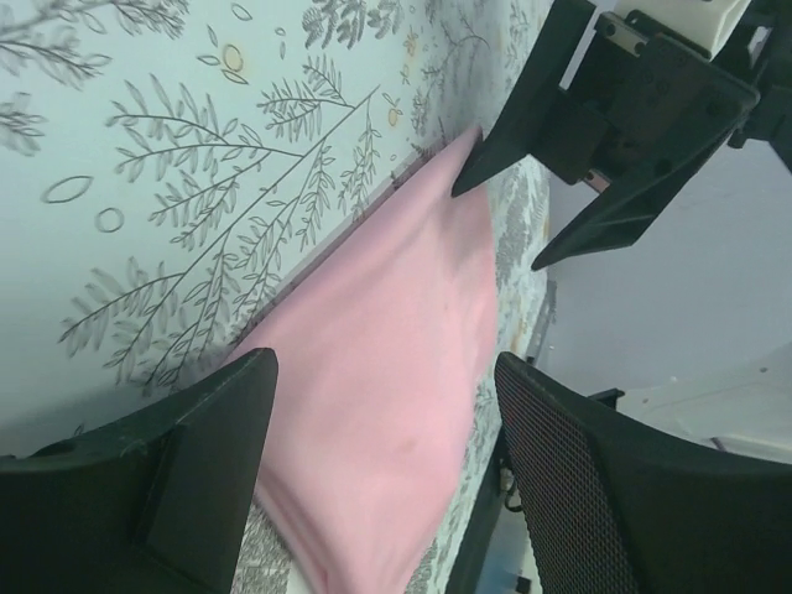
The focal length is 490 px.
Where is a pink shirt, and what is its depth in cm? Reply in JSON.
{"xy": [422, 248], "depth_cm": 24.9}
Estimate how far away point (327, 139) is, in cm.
18.7
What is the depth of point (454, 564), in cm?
45.3
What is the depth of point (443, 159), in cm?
26.4
